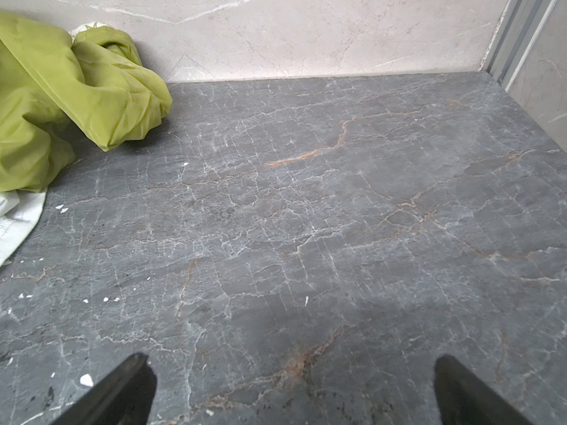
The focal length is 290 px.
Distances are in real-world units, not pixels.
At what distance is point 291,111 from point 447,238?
0.690 ft

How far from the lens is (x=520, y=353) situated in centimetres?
16.6

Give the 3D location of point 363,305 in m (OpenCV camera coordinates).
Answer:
(0.053, 0.057, 0.190)

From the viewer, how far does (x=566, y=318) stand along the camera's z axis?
6.93 inches

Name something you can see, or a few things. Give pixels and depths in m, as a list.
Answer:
- back wall (300, 13): 0.363 m

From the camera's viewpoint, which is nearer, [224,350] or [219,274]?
[224,350]

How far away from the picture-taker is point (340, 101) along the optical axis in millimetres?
343

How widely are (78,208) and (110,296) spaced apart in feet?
0.318

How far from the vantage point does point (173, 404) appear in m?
0.163

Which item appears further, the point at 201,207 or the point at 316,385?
the point at 201,207

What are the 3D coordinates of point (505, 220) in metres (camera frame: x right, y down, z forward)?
(0.178, 0.006, 0.224)

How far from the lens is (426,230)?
8.76 inches

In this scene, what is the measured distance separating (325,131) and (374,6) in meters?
0.188

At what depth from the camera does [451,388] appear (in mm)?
84

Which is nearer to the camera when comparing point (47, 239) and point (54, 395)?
point (54, 395)

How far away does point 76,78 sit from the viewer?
9.05 inches

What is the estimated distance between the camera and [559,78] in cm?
32.7

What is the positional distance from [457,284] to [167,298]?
198mm
